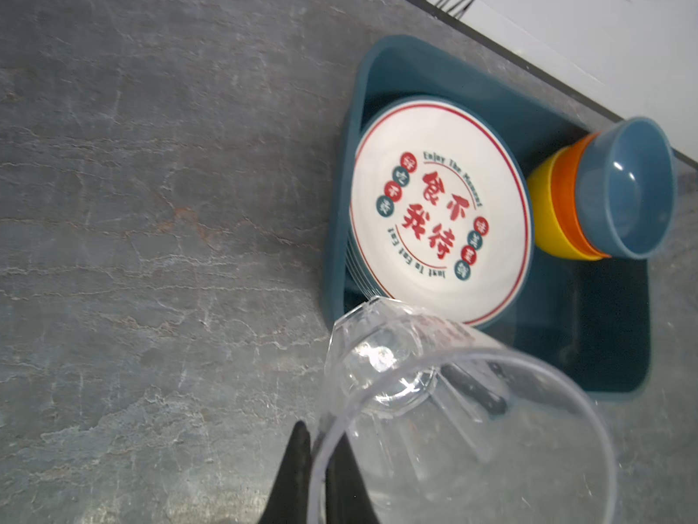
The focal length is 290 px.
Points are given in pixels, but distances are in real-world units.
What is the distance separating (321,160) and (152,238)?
0.514 feet

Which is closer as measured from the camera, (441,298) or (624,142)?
(441,298)

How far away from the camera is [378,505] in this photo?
129 millimetres

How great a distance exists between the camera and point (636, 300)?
34.1cm

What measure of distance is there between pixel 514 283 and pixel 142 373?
0.320m

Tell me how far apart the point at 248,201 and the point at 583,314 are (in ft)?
1.311

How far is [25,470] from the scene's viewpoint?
0.160m

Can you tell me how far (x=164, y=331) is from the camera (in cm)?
20.2

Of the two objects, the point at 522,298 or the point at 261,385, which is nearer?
the point at 261,385

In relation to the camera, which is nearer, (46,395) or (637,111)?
(46,395)

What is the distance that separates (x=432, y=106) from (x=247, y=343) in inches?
10.03

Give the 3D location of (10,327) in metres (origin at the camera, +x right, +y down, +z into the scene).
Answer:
(-0.218, 0.039, 0.165)

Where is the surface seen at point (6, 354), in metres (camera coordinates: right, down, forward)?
(-0.219, 0.055, 0.163)

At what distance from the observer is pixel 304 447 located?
0.254ft

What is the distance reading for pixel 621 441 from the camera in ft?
1.344

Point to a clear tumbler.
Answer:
[425, 385]

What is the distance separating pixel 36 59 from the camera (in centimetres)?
18.8

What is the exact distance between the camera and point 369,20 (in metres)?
0.318
